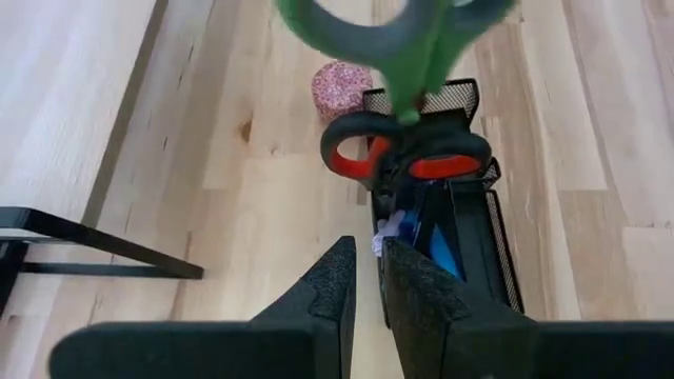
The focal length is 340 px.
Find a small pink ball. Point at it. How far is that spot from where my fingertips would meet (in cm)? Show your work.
Where the fingertips would meet: pixel (371, 252), depth ≈ 11.0 cm
Small pink ball: pixel (342, 79), depth ≈ 34.3 cm
Forward = object depth - fingertip depth = 34.3 - 11.0 = 23.3 cm
Right of the fingertips ≈ -0.7 cm
Down from the fingertips ≈ -13.3 cm
Distance = sqrt(forward^2 + right^2 + down^2) = sqrt(23.3^2 + (-0.7)^2 + (-13.3)^2) = 26.8 cm
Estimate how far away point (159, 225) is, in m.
0.351
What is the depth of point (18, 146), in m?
0.223
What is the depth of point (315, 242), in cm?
32.6
